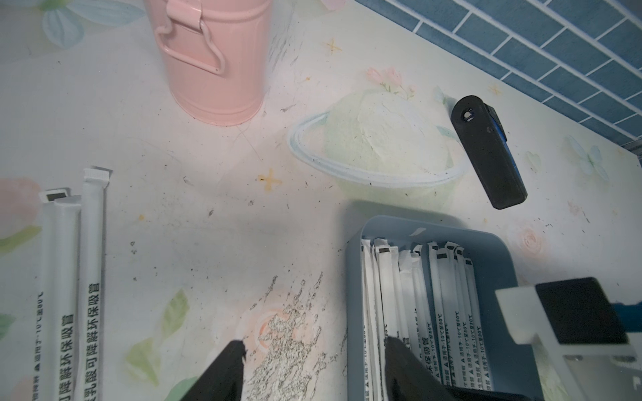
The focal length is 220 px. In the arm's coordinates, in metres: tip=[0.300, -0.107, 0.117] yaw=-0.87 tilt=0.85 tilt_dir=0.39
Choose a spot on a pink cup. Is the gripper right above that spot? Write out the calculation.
Pink cup: at (210, 35)
Spot straight below the gripper: (271, 319)
Gap right in the image ≈ -0.063 m
Gap up in the image ≈ 0.170 m
Image right, in the arm's axes = (cos(yaw), sin(yaw)) = (cos(-0.87), sin(-0.87)) = (0.645, -0.764)
Image up, in the arm's axes = (-sin(yaw), cos(yaw)) = (0.764, 0.645)
Move = gap right * image right + gap up * image up = -0.063 * (0.645, -0.764) + 0.170 * (0.764, 0.645) = (0.089, 0.158) m
New position = tip + move = (0.300, -0.107) + (0.089, 0.158) = (0.389, 0.051) m
Distance to move = sqrt(0.089^2 + 0.158^2) = 0.181 m
Lined up (within 0.02 m)? 0.181 >= 0.02, so no
